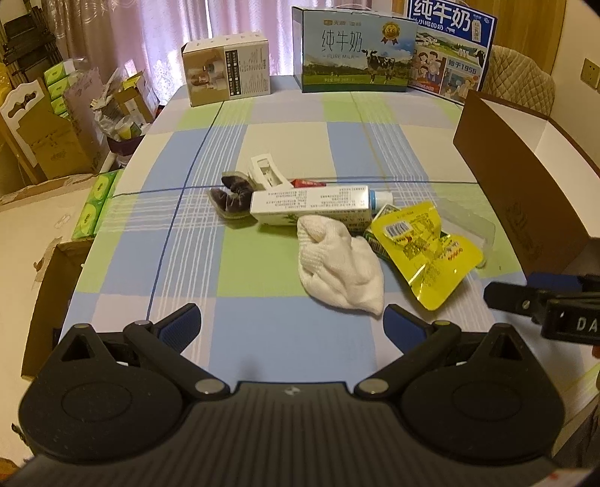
<question>Checking: how far is the spot at (141, 22) from my camera right now? Measure in centimeters.</question>
<answer>100.9 centimeters</answer>
<question>The spot at (386, 347) is how far from the spot at (96, 313)? Measure in centimeters.</question>
<answer>30.7 centimeters</answer>
<question>camera to the spot at (96, 313) distance pls
Measure in centimeters.</question>
<answer>25.0 centimeters</answer>
<question>Give me the depth of the spot at (386, 110). Measure in centimeters.</question>
<answer>53.4 centimeters</answer>
<question>What's the z-distance of the spot at (206, 46) from the camera? Measure in centimeters.</question>
<answer>46.7 centimeters</answer>
<question>distance camera the spot at (126, 317)
Measure in centimeters.</question>
<answer>25.0 centimeters</answer>
<question>Let me know the depth of the spot at (335, 113). Measure in centimeters.</question>
<answer>51.4 centimeters</answer>
<question>Could you estimate how far the spot at (386, 347) is from the camera? Measure in centimeters.</question>
<answer>23.3 centimeters</answer>
